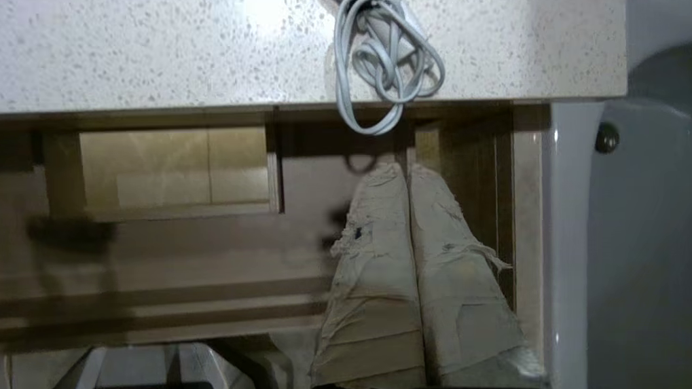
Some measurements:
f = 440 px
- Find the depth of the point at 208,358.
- 98.4cm.
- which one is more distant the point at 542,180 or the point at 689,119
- The point at 689,119.
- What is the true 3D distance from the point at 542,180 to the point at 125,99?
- 58.8cm.
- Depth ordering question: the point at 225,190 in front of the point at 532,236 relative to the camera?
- Nope.
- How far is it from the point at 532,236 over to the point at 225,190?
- 63.0cm.
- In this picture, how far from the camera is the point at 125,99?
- 37.8cm.
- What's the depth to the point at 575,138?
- 67.2cm.
